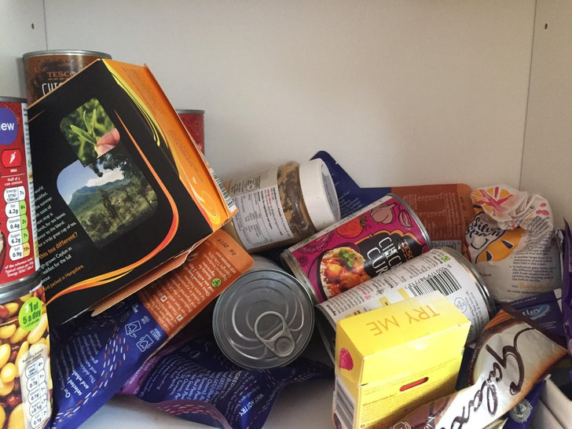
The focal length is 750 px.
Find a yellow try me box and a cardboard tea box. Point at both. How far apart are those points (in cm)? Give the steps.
Yellow try me box: at (396, 359), depth: about 43.2 cm
Cardboard tea box: at (115, 187), depth: about 48.7 cm
Offset across the image: about 20.1 cm
Depth offset = 48.7 - 43.2 = 5.5 cm
Total distance = sqrt(offset across the image^2 + depth offset^2) = sqrt(20.1^2 + 5.5^2) = 20.8 cm
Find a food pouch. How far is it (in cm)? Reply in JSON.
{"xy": [135, 329], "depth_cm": 53.1}
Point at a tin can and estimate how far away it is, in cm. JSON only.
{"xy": [412, 285], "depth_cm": 54.1}
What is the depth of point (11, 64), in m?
0.592
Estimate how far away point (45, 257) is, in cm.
49.7
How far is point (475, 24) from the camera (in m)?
0.667
